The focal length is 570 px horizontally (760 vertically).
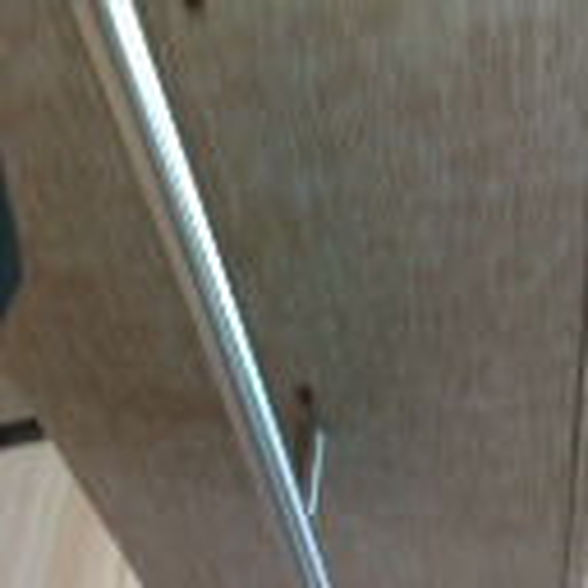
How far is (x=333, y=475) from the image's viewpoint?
20.0 cm

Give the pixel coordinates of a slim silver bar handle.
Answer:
[209,300]

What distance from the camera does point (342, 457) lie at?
194 millimetres

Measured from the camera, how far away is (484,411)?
6.77 inches

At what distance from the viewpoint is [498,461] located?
18.3 cm

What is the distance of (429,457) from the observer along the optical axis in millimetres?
186

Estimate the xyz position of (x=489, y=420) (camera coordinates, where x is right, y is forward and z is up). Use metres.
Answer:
(0.059, 0.173, -0.029)

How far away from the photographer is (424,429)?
18.0cm

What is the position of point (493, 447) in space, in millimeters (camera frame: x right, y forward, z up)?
(63, 180, -37)

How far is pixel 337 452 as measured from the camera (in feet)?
0.631

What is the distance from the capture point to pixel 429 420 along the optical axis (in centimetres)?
17.7
